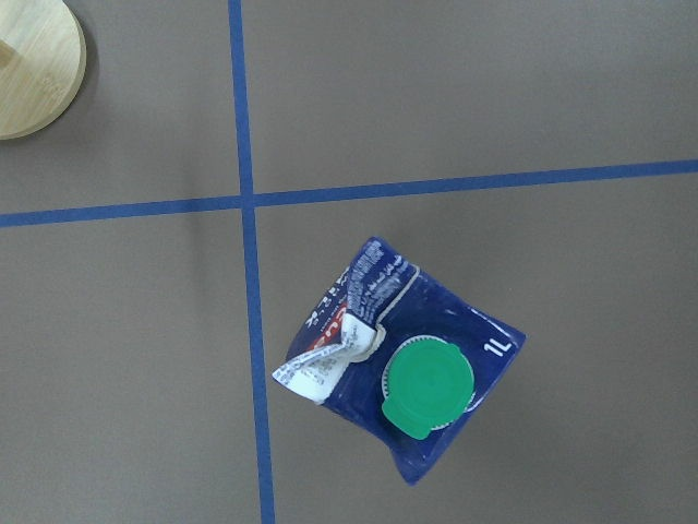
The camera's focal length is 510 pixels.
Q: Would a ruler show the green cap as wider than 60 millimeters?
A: No
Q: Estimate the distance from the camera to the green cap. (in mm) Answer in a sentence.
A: From where the picture was taken, the green cap is about 182 millimeters away.
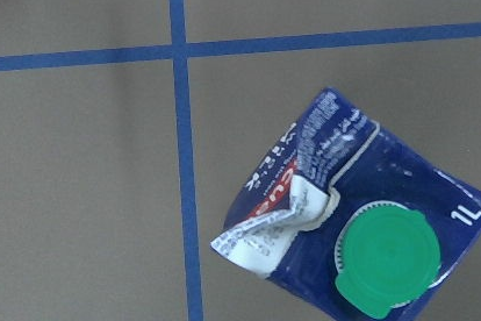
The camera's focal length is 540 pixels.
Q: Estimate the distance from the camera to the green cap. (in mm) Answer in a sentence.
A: From where the picture was taken, the green cap is about 170 millimeters away.
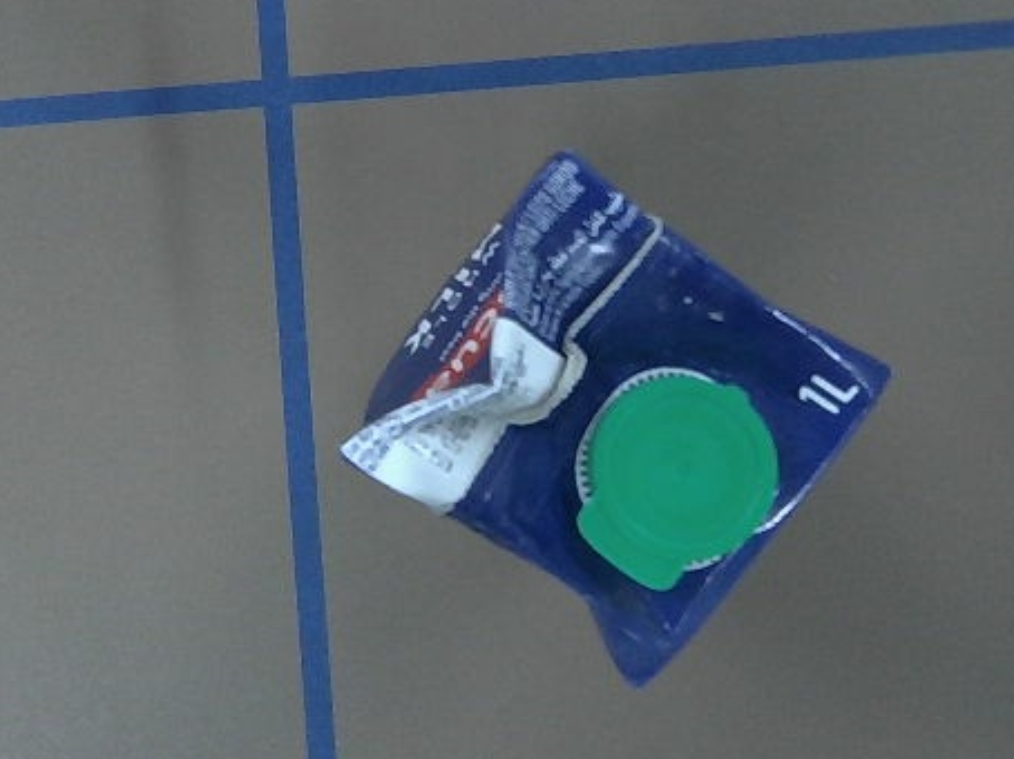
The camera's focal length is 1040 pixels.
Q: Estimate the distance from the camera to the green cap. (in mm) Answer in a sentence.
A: From where the picture was taken, the green cap is about 171 millimeters away.
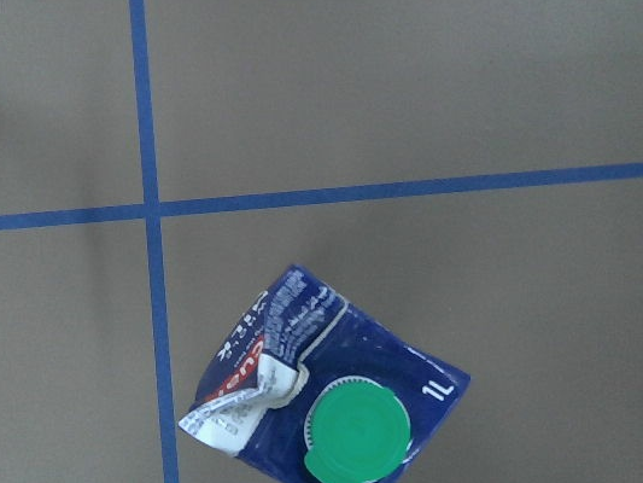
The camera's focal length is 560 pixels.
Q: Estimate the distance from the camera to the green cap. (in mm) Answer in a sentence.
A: From where the picture was taken, the green cap is about 175 millimeters away.
